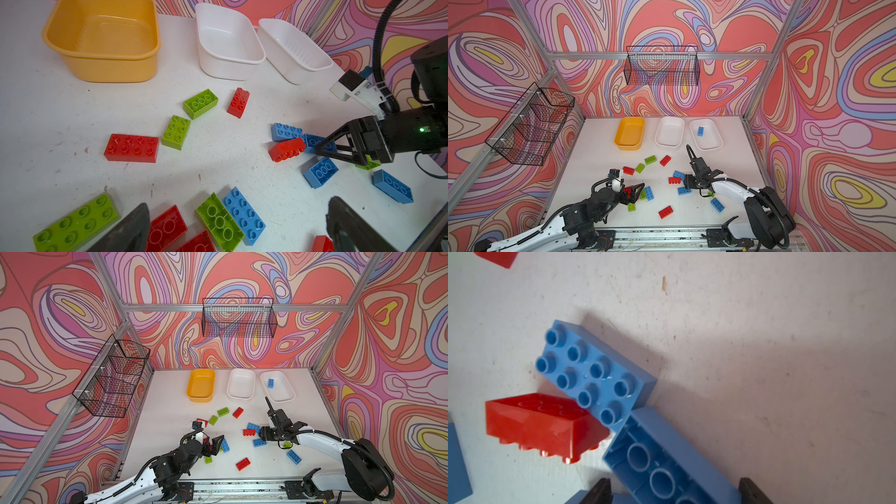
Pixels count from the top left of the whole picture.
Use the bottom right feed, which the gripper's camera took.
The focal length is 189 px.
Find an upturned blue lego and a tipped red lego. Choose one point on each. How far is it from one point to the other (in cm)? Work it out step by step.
Upturned blue lego: at (669, 481), depth ≈ 9.1 cm
Tipped red lego: at (544, 422), depth ≈ 10.1 cm
Gap in the image plane ≈ 7.1 cm
Depth gap = 10.1 - 9.1 = 1.0 cm
Straight-line distance = sqrt(gap in the image plane^2 + depth gap^2) = sqrt(7.1^2 + 1.0^2) = 7.2 cm
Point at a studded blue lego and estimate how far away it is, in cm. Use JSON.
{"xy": [593, 369], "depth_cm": 10.2}
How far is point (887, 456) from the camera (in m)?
0.085
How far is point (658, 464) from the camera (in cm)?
9.2
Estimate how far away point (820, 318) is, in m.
0.088
